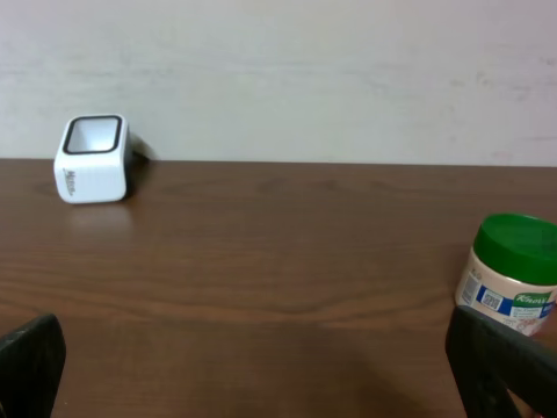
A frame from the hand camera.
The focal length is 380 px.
<question>How far to go forward till I'm level with the jar? Use a full sentence.</question>
<answer>The gripper's remaining advance to be level with the jar is 0.166 m.</answer>
<question>Relative to the gripper, how far over to the left or right is the jar? Use a full sentence.</question>
<answer>Seen from the wrist camera, the jar is offset from the fingertips by 0.201 m right.</answer>
